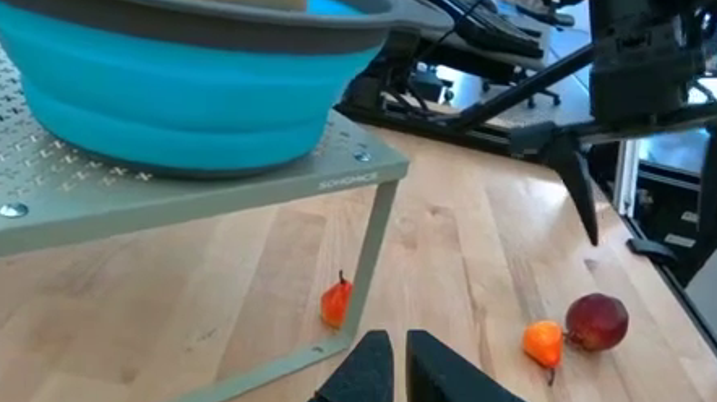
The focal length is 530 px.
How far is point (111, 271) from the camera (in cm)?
39.7
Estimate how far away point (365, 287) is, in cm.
36.2
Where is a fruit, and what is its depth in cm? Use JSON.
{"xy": [596, 315], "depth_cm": 42.0}
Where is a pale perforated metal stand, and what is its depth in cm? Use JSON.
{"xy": [8, 193], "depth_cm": 19.9}
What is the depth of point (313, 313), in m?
0.407
